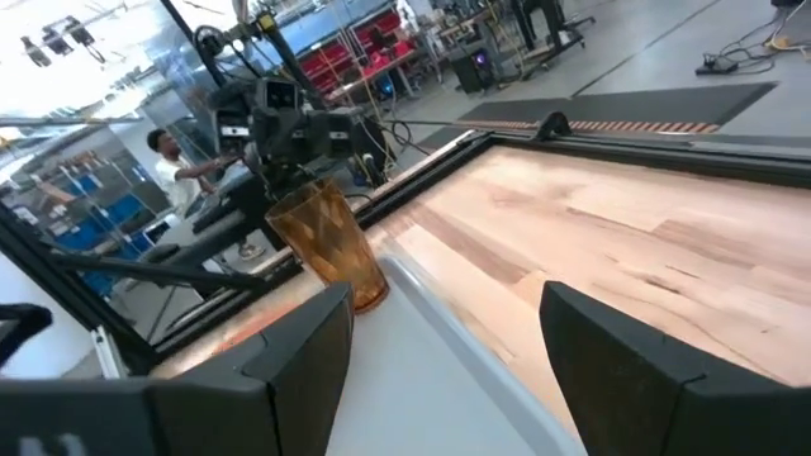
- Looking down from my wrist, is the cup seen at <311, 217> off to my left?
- Yes
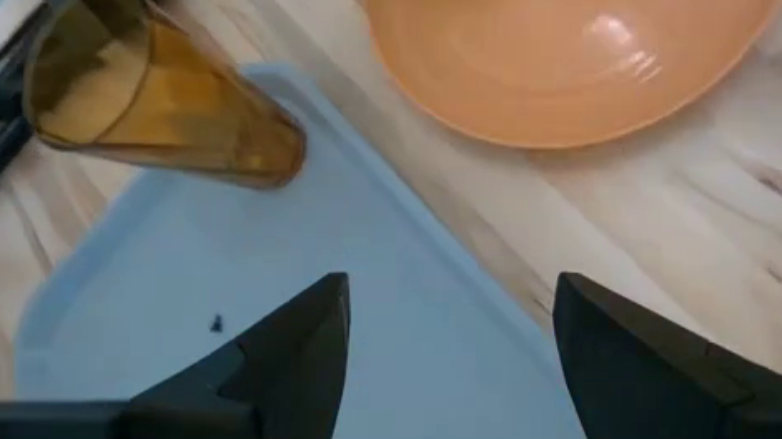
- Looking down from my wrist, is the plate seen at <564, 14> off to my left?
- No
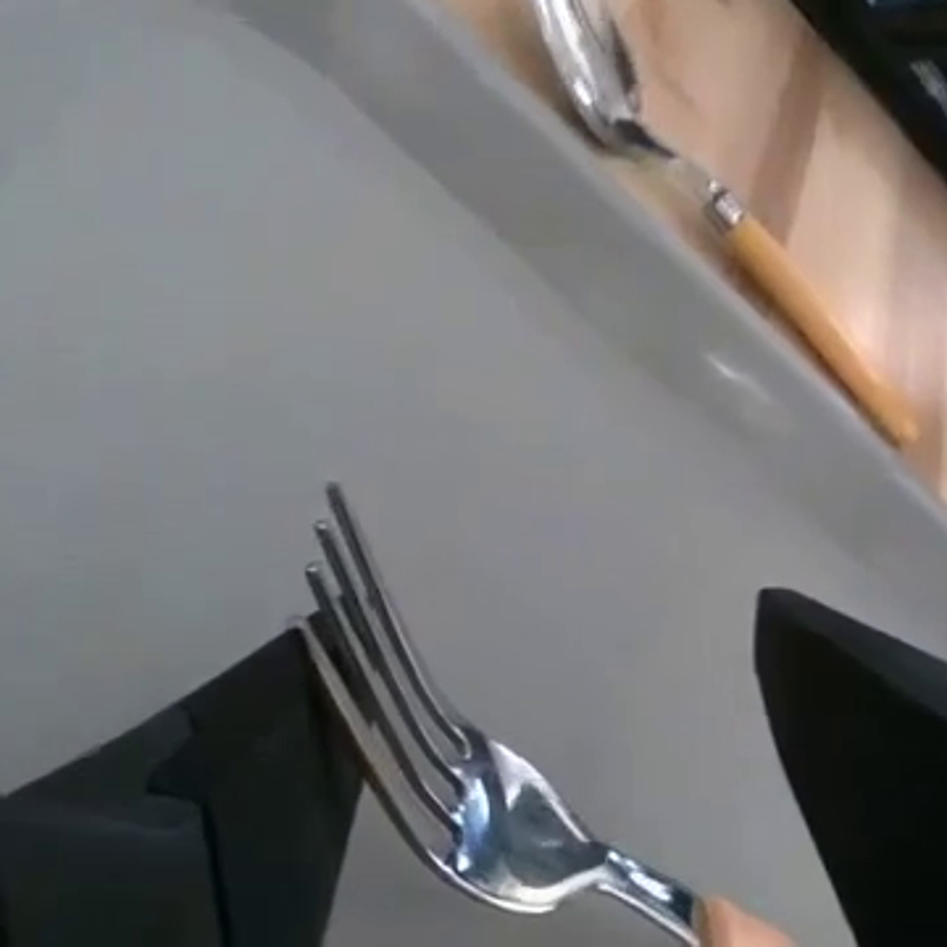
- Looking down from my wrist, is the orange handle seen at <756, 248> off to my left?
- No
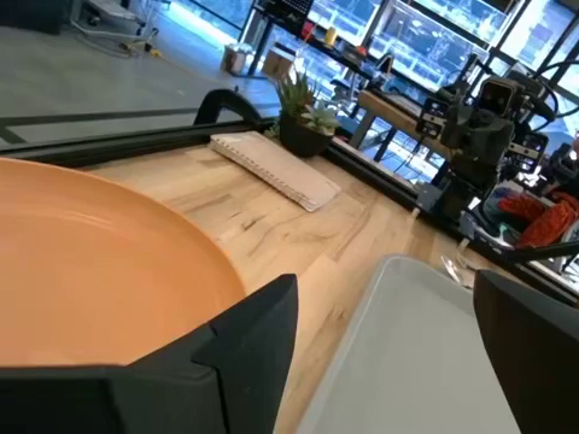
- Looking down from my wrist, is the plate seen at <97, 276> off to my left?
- Yes
